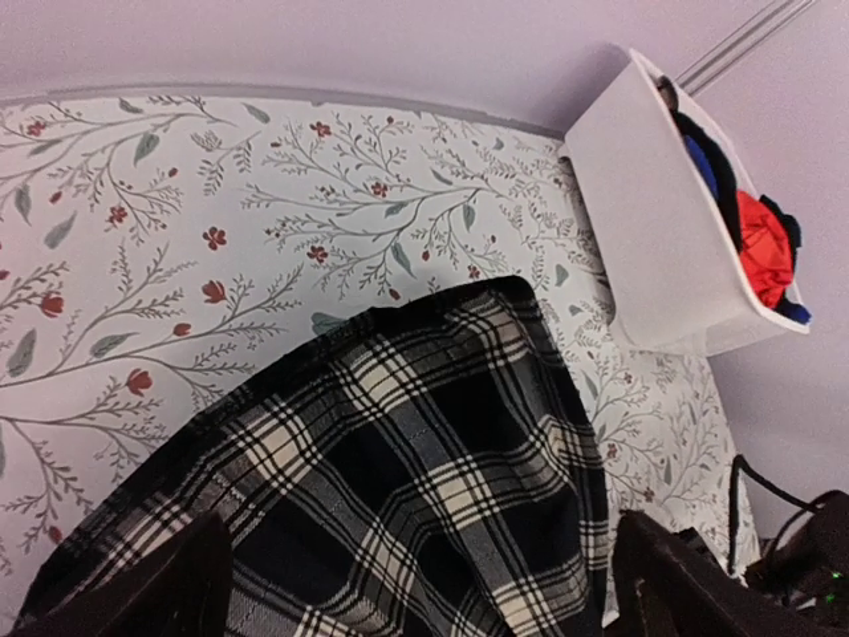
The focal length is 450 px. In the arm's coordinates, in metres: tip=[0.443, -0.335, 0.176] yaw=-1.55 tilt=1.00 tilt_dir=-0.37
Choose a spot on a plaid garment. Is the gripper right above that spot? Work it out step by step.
Plaid garment: pixel (402, 478)
Where the gripper would land: (294, 525)
Gap right in the picture: about 0.067 m
Gap up in the picture: about 0.029 m
Picture right, in the arm's axes = (cos(yaw), sin(yaw)) = (cos(-1.55), sin(-1.55)) = (0.021, -1.000)
Picture up, in the arm's axes = (-sin(yaw), cos(yaw)) = (1.000, 0.021)
Move = gap right * picture right + gap up * picture up = 0.067 * (0.021, -1.000) + 0.029 * (1.000, 0.021) = (0.030, -0.066) m
New position = tip + move = (0.443, -0.335) + (0.030, -0.066) = (0.473, -0.401) m
Distance to move = sqrt(0.030^2 + (-0.066)^2) = 0.072 m
Lined up (within 0.02 m)? 0.072 >= 0.02, so no
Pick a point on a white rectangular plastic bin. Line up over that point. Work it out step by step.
White rectangular plastic bin: pixel (685, 299)
Where the gripper would land: (294, 525)
Gap right in the picture: about 0.321 m
Gap up in the picture: about 0.178 m
Picture right, in the arm's axes = (cos(yaw), sin(yaw)) = (cos(-1.55), sin(-1.55)) = (0.021, -1.000)
Picture up, in the arm's axes = (-sin(yaw), cos(yaw)) = (1.000, 0.021)
Move = gap right * picture right + gap up * picture up = 0.321 * (0.021, -1.000) + 0.178 * (1.000, 0.021) = (0.185, -0.317) m
New position = tip + move = (0.443, -0.335) + (0.185, -0.317) = (0.628, -0.652) m
Distance to move = sqrt(0.185^2 + (-0.317)^2) = 0.367 m
Already lined up (within 0.02 m)? 0.367 >= 0.02, so no
